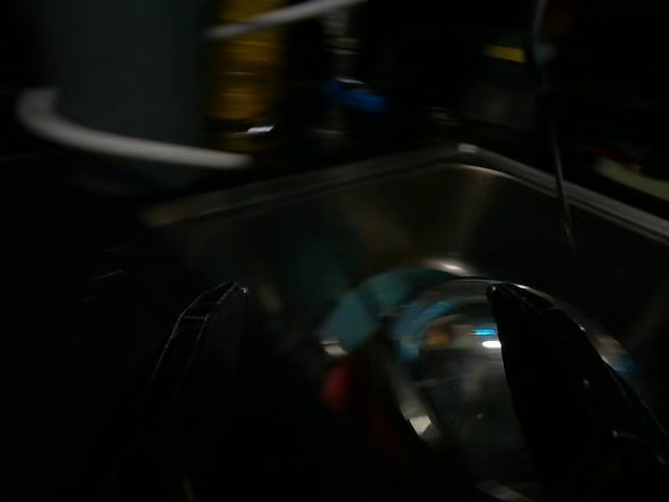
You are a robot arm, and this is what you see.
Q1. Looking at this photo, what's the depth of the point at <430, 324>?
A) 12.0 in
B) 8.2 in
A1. A

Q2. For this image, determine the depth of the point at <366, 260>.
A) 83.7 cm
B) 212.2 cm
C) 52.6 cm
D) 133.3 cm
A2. C

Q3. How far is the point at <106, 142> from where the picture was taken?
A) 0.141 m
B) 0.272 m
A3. B

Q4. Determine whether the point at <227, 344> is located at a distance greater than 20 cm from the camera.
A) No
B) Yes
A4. A

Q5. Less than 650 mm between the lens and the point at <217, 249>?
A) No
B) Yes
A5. B

